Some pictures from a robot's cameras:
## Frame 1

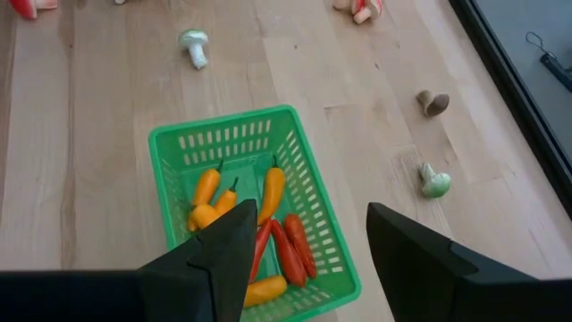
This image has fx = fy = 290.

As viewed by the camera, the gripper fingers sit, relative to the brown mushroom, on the left.
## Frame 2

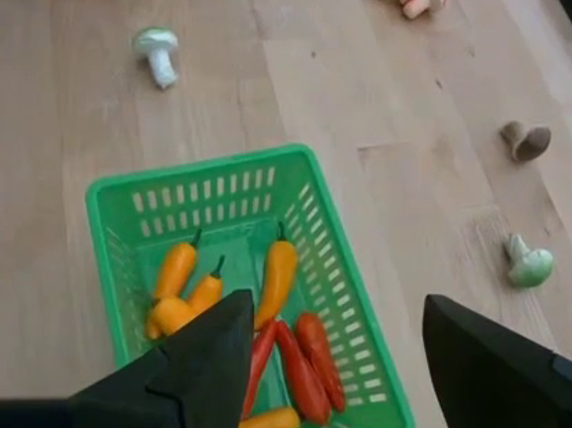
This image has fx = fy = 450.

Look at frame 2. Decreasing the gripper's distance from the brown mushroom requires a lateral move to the right.
